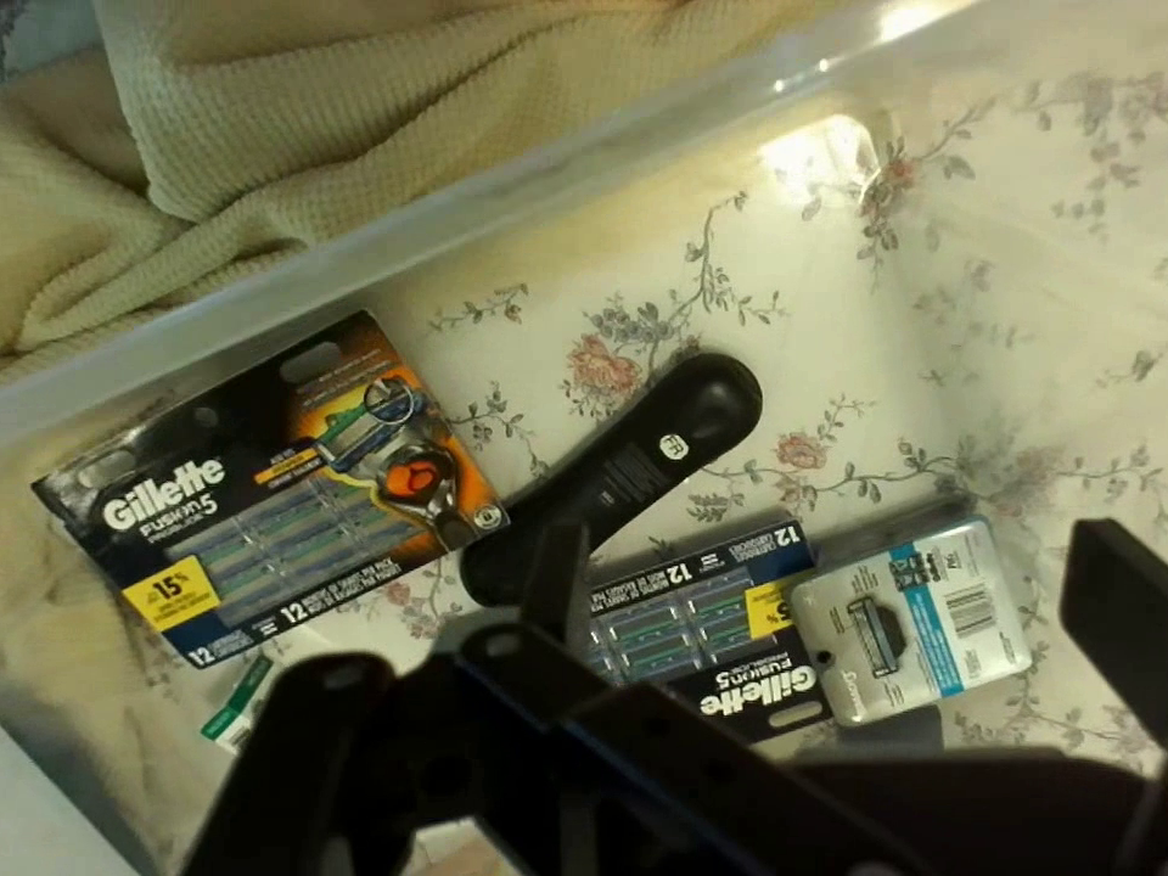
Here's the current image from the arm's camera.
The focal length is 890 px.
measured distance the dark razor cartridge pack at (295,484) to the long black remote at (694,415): 0.21m.
